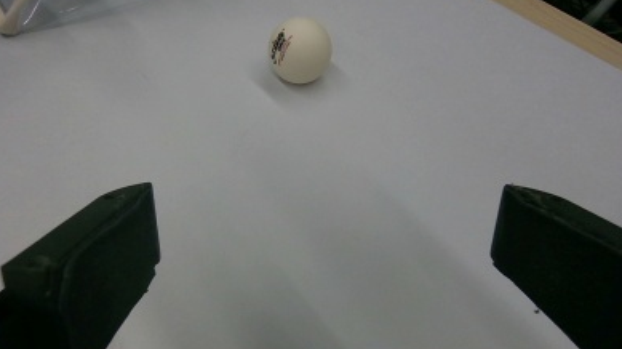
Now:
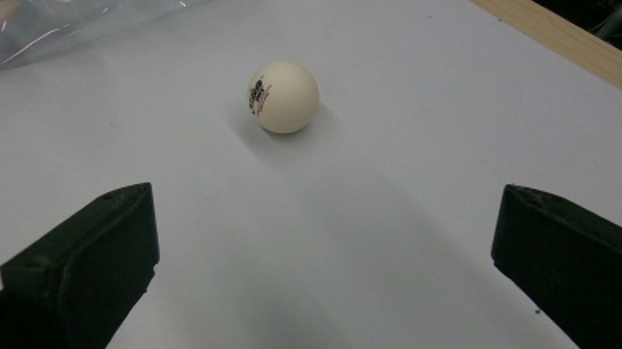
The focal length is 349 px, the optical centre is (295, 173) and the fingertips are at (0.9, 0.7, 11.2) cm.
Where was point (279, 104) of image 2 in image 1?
[298, 53]
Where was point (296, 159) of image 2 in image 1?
[311, 106]
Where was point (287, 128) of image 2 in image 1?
[302, 79]
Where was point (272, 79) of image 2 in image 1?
[293, 30]
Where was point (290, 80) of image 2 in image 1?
[308, 33]
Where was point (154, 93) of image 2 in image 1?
[181, 50]
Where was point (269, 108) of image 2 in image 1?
[289, 57]
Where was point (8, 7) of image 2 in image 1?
out of view
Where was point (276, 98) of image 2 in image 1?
[295, 49]
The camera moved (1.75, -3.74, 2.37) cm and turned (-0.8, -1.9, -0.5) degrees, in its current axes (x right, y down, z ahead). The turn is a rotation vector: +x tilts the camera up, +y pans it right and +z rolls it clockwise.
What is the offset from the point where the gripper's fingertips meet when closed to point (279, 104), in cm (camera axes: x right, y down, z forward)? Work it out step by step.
In image 1: (298, 53)
Lens distortion: small
Corrected for the turn = (298, 53) rotated by (0.8, 1.9, 0.5) degrees = (311, 47)
Disparity in y = 47 − 104 = -57 px
Pixels from centre = 47 − 173 = -126 px
Depth = (focal length × move down − pixels from centre × move ahead) ÷ disparity = (349 × (-3.74) − (-126) × 2.37) ÷ (-57) = (-1305.26 − (-298.62)) ÷ (-57) = -1006.64 ÷ (-57) = 17.7 cm
Right of the camera = (x − centre x) × depth ÷ focal length = (279 − 295) × 17.7 ÷ 349 = -0.8 cm
Down from the camera = (y − centre y) × depth ÷ focal length = (104 − 173) × 17.7 ÷ 349 = -3.5 cm
From the fingertips = (right, down, depth) − fingertips = (-0.8, -3.5, 17.7) − (0.9, 0.7, 11.2) = (-1.7, -4.2, 6.5) cm
Between the fingers? no
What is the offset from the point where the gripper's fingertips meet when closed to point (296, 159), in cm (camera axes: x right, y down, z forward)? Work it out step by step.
In image 1: (311, 106)
Lens distortion: small
Corrected for the turn = (311, 106) rotated by (0.8, 1.9, 0.5) degrees = (323, 101)
Disparity in y = 101 − 159 = -58 px
Pixels from centre = 101 − 173 = -72 px
Depth = (focal length × move down − pixels from centre × move ahead) ÷ disparity = (349 × (-3.74) − (-72) × 2.37) ÷ (-58) = (-1305.26 − (-170.64)) ÷ (-58) = -1134.62 ÷ (-58) = 19.6 cm
Right of the camera = (x − centre x) × depth ÷ focal length = (296 − 295) × 19.6 ÷ 349 = 0.1 cm
Down from the camera = (y − centre y) × depth ÷ focal length = (159 − 173) × 19.6 ÷ 349 = -0.8 cm
From the fingertips = (right, down, depth) − fingertips = (0.1, -0.8, 19.6) − (0.9, 0.7, 11.2) = (-0.8, -1.5, 8.4) cm
Between the fingers? no
